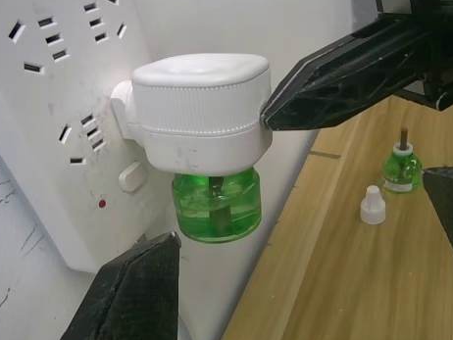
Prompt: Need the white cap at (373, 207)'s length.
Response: 4.3 cm

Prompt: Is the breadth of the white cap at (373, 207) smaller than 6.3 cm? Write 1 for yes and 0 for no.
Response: 1

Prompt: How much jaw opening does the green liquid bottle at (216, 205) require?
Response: 4.0 cm

